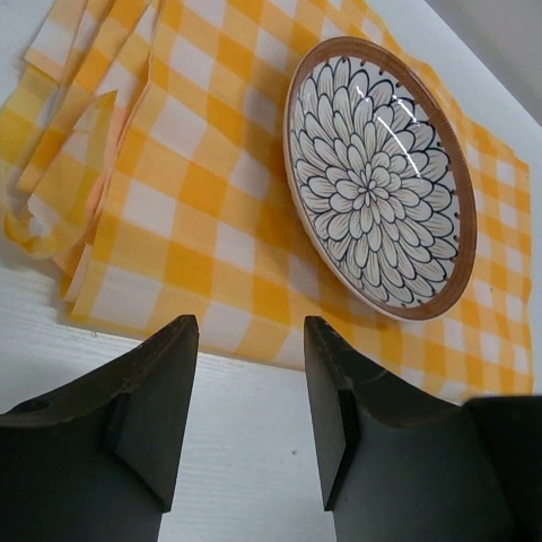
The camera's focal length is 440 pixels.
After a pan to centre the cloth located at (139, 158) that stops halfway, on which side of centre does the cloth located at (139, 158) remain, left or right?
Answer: Left.
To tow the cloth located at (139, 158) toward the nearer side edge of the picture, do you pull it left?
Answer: Yes.
